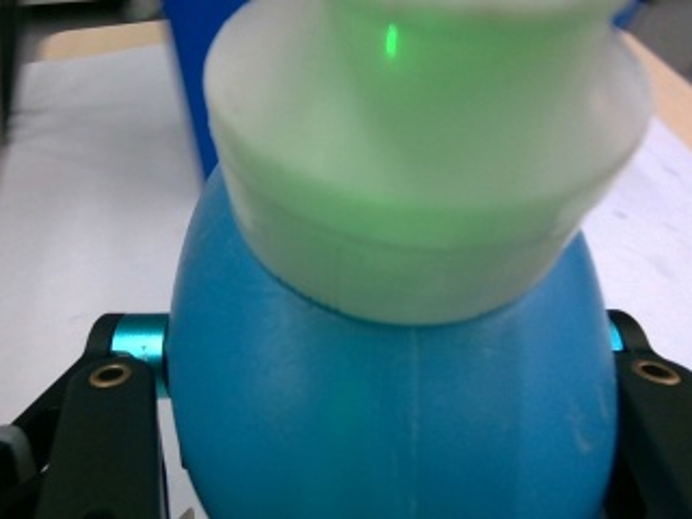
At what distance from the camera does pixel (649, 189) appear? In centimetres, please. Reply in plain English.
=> About 34.6 centimetres from the camera.
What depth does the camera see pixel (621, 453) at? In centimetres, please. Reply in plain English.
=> The depth is 7.2 centimetres.
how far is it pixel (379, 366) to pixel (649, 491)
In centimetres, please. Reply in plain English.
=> It's about 3.7 centimetres.
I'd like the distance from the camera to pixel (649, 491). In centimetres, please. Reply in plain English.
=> I'd estimate 6.3 centimetres.
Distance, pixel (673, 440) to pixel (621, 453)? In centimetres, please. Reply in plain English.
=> Straight line: 0.9 centimetres.
